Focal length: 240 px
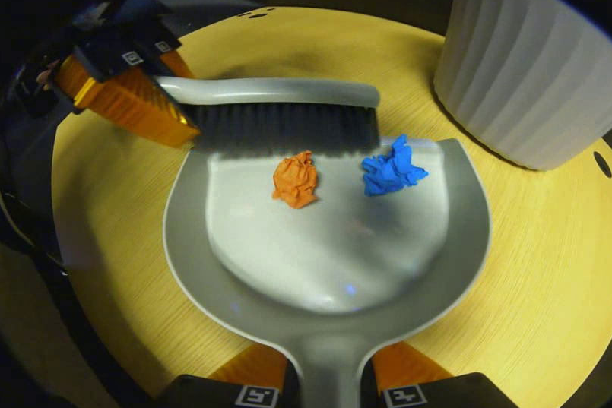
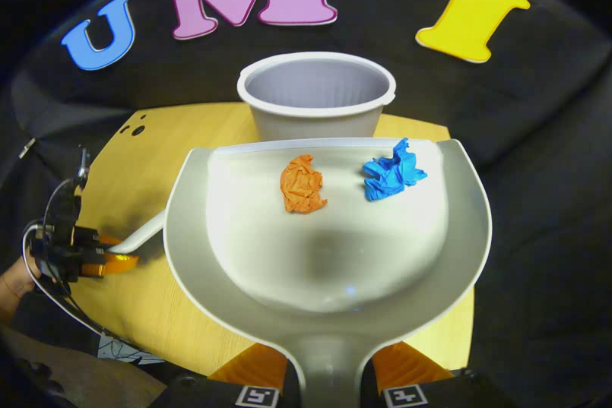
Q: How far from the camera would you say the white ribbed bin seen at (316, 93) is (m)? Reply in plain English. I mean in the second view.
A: Roughly 0.424 m.
